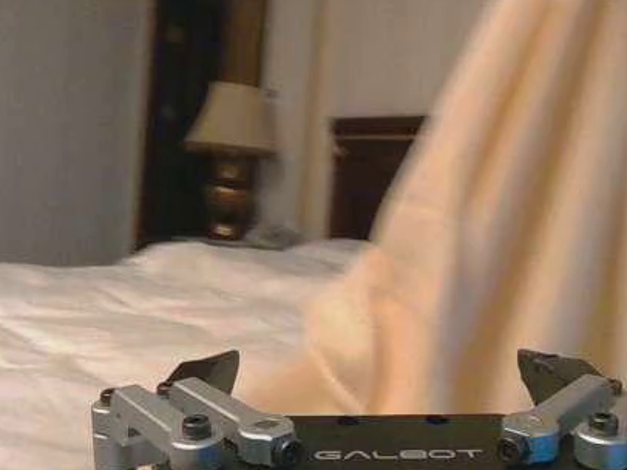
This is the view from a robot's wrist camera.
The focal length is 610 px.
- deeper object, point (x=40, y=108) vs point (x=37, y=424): Point (x=40, y=108).
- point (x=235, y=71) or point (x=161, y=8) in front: Point (x=235, y=71).
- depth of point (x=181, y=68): 3.88 meters.
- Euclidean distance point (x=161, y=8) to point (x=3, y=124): 1.18 meters.
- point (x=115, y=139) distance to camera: 3.90 meters.
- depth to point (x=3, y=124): 3.44 meters.
